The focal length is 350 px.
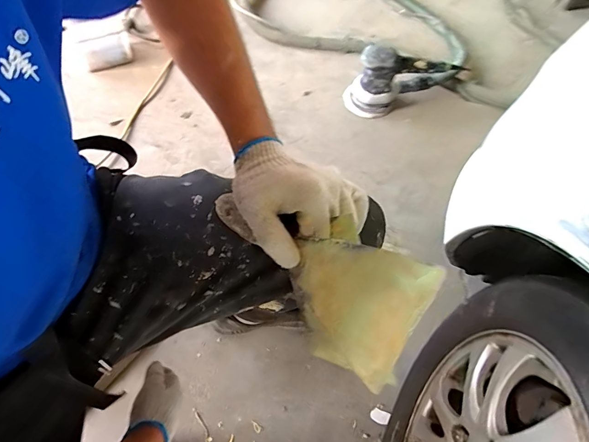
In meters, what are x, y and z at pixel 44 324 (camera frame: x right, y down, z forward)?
(-0.223, 0.093, 0.291)

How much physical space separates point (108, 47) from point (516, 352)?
1207 mm

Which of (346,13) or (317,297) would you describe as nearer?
(317,297)

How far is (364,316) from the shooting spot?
26.7 centimetres

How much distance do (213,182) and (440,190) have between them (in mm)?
758

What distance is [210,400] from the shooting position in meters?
0.697

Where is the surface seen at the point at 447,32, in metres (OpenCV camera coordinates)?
(0.525, -0.655, 1.276)

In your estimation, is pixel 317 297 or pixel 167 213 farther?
pixel 167 213

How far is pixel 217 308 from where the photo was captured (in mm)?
377

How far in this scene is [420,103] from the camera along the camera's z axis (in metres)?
1.180

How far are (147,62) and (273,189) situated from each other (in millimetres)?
1024

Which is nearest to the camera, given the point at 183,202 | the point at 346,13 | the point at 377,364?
the point at 377,364

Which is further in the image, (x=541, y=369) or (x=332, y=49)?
(x=332, y=49)

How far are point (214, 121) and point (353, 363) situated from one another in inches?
35.28

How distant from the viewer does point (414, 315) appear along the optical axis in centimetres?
24.3

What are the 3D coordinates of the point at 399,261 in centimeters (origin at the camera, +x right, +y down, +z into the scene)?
(6.9, 2.7, 24.1)

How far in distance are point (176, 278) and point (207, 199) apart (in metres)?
0.091

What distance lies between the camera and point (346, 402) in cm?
74.7

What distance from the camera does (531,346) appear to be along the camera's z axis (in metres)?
0.484

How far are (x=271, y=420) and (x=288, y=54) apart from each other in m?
1.079

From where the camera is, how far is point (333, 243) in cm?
27.5

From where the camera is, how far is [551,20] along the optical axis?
1.500 meters

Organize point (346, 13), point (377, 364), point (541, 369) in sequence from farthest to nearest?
point (346, 13)
point (541, 369)
point (377, 364)
